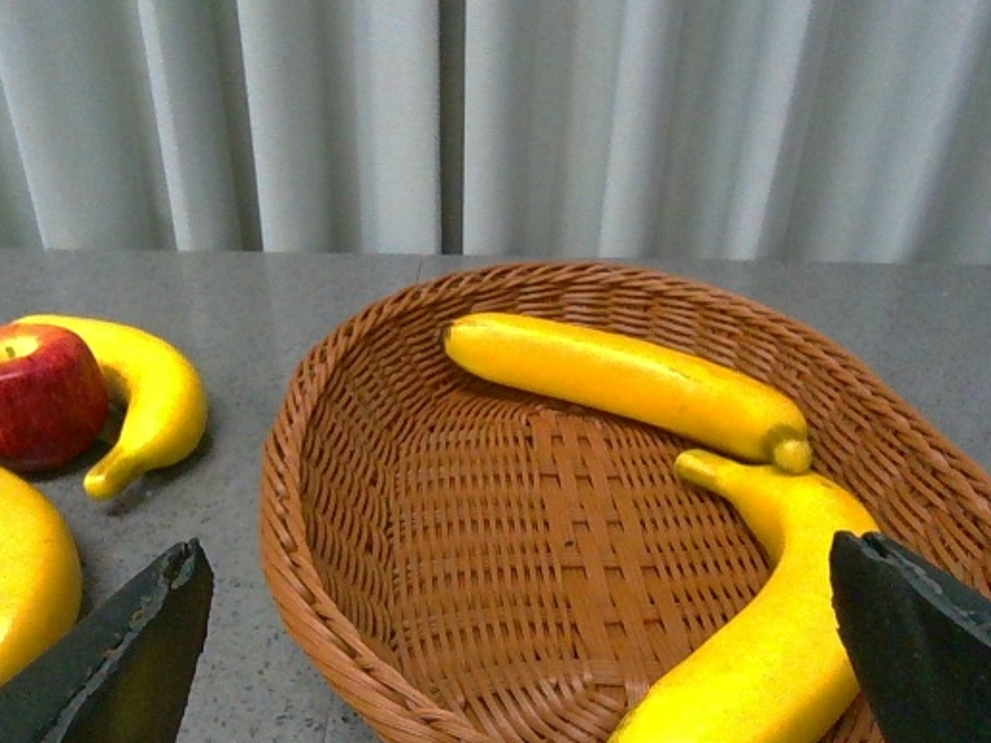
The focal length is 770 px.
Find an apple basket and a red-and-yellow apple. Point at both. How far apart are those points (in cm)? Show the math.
Apple basket: at (492, 557), depth ~ 31.3 cm
Red-and-yellow apple: at (25, 384), depth ~ 34.7 cm
Difference in the image plane ~ 22.2 cm
Depth difference = 34.7 - 31.3 = 3.4 cm
Total distance = sqrt(difference in the image plane**2 + depth difference**2) = sqrt(22.2**2 + 3.4**2) = 22.5 cm
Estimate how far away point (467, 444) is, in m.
0.38
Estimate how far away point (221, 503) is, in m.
0.36
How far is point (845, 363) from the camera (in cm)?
34.3
